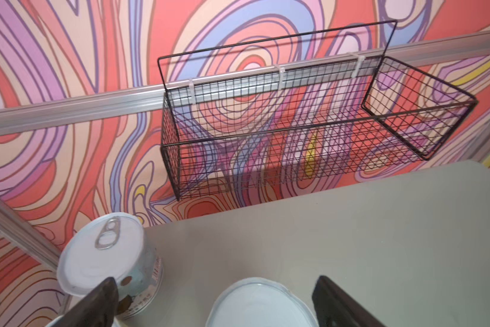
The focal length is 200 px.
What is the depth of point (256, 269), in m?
0.216
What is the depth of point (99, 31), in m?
0.300
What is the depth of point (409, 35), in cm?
36.1
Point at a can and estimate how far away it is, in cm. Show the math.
Pixel: (109, 250)
Endpoints: (70, 240), (160, 283)
Apparent size = sqrt((160 - 70)^2 + (283 - 240)^2) = 100 px
Real size: about 9.5 cm
Distance = focal length * real size / apparent size = 200 * 9.5 / 100 = 19.0 cm
